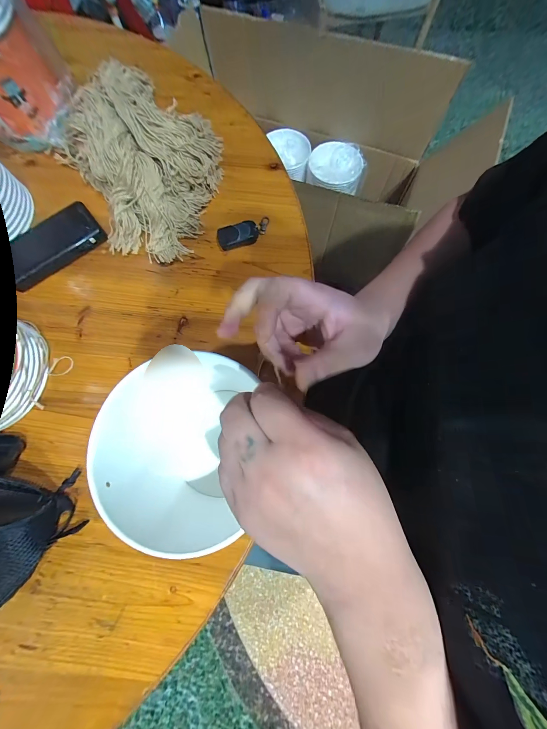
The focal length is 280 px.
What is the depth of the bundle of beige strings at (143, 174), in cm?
41.6
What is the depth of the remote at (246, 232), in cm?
43.2
